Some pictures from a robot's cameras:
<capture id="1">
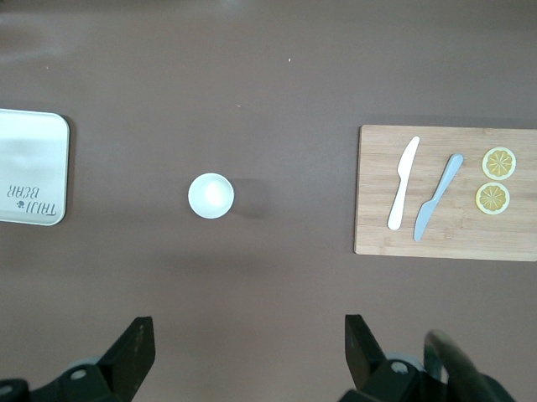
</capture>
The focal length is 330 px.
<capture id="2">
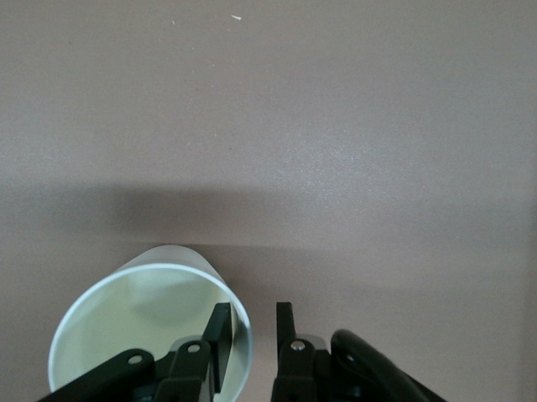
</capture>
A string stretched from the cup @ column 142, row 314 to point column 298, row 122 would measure 156 millimetres.
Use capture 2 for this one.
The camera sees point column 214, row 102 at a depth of 205 millimetres.
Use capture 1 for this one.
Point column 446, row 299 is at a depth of 608 millimetres.
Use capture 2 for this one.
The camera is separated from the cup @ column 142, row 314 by 201 millimetres.
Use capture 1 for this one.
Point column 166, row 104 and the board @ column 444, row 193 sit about 543 millimetres from each other.
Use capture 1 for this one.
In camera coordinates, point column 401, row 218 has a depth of 590 millimetres.
